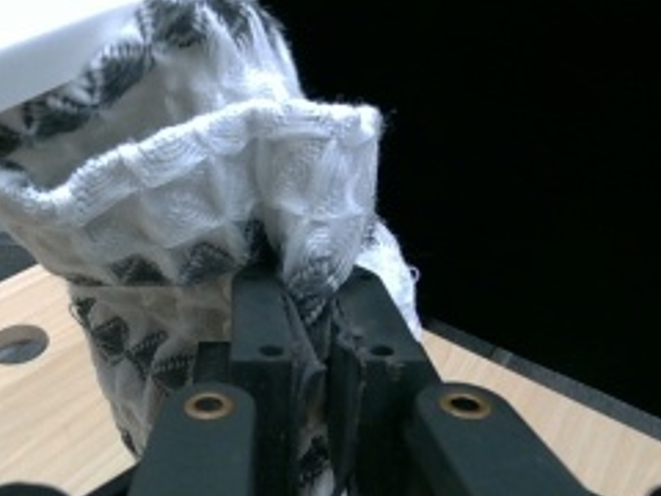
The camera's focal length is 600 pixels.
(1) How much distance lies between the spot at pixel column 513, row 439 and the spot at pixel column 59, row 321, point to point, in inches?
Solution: 19.6 inches
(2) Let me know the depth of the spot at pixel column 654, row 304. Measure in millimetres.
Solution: About 1045 millimetres from the camera.
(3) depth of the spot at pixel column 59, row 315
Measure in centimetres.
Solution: 49.8 centimetres or so.
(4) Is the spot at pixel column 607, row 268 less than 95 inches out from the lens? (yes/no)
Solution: Yes.
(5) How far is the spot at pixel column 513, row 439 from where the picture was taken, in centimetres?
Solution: 6.6 centimetres.
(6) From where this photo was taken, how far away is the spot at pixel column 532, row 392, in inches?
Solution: Approximately 20.0 inches.
